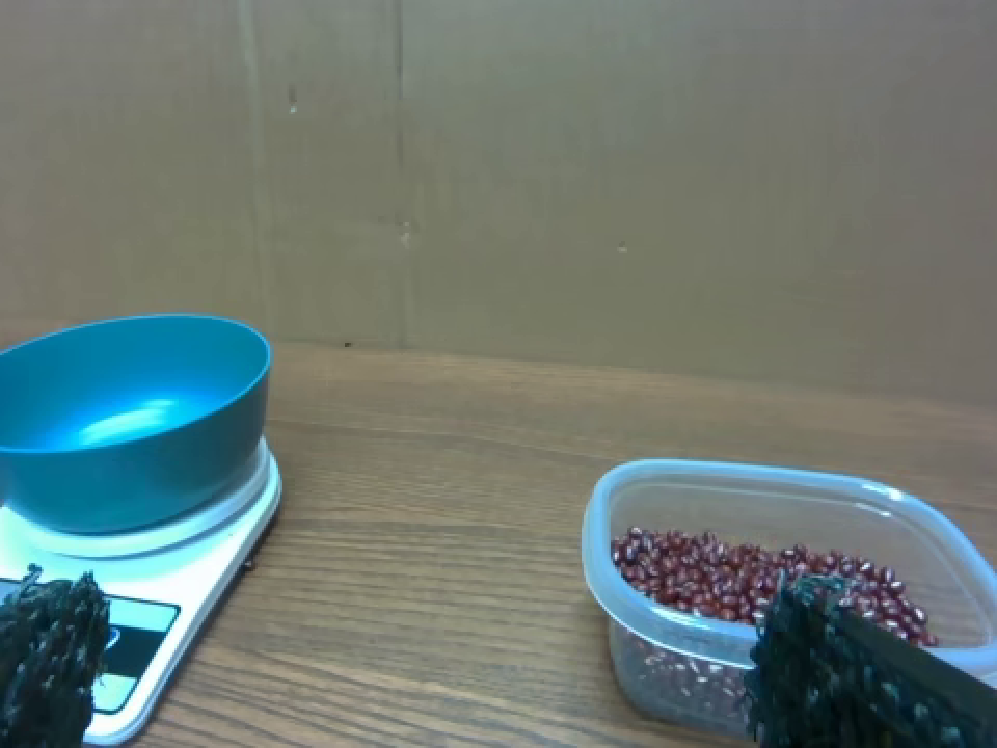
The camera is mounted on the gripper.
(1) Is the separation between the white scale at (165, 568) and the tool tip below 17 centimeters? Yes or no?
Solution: No
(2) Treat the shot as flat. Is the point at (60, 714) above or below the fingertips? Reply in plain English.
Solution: In the shot, the point at (60, 714) is below the fingertips.
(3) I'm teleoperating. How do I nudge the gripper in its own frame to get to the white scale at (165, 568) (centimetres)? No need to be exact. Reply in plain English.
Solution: The hand-frame displacement from the fingertips to the white scale at (165, 568) is 14 centimeters to the left, 16 centimeters down and 20 centimeters forward.
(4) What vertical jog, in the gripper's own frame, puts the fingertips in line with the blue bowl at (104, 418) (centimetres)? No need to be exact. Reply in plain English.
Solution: The up/down offset of the blue bowl at (104, 418) from the tool axis, in the gripper frame, is 14 centimeters down.
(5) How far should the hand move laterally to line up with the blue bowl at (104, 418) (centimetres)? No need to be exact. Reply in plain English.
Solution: Seen from the wrist camera, the blue bowl is offset from the fingertips by 22 centimeters to the left.
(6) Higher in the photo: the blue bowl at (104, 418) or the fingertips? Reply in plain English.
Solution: In the photo, the blue bowl at (104, 418) appears higher than the fingertips.
